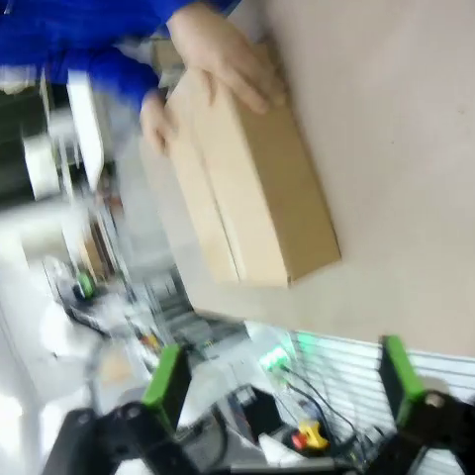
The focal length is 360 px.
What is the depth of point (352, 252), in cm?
49.3
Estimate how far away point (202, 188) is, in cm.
56.6
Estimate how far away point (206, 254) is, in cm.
64.0
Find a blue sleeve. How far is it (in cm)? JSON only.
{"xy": [116, 73], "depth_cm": 57.1}
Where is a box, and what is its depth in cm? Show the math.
Position in the image: (241, 162)
Edge pixels: (215, 87), (284, 285)
Apparent size = √((284 − 215)² + (285 − 87)²) = 210 px
Actual size ≈ 28.2 cm
Depth = focal length × actual size / apparent size = 360 × 28.2 / 210 = 48.3 cm
